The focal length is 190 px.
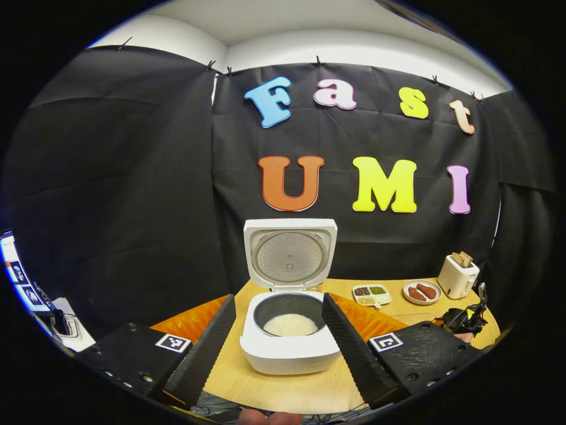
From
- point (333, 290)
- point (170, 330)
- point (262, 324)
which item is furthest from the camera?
point (333, 290)

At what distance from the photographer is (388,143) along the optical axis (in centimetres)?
72.6

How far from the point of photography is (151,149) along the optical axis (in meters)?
0.550

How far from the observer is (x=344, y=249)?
80.6 centimetres

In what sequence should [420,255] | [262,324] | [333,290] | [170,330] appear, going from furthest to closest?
[420,255] > [333,290] > [262,324] > [170,330]

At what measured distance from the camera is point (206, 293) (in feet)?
2.614

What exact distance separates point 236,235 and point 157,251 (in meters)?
0.390

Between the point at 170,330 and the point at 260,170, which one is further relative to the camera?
the point at 260,170

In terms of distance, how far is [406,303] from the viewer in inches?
19.41

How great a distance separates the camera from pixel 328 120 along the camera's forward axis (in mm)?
765

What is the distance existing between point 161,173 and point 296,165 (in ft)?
1.913

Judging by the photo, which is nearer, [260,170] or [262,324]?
[262,324]

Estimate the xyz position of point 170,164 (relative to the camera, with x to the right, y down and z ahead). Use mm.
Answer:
(-454, -220, 642)

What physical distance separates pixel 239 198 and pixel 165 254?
439 millimetres

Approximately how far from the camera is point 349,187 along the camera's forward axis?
796 mm

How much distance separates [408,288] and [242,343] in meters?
0.663

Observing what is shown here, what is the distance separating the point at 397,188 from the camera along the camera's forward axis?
0.748m

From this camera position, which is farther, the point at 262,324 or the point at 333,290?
the point at 333,290

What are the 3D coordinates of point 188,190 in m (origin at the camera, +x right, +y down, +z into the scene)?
(-0.407, -0.109, 0.732)

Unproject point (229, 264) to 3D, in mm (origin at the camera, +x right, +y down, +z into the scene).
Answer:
(-283, 308, 919)

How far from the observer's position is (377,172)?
2.494 ft

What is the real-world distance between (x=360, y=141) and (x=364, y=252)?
22.70 inches

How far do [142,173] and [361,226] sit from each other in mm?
937
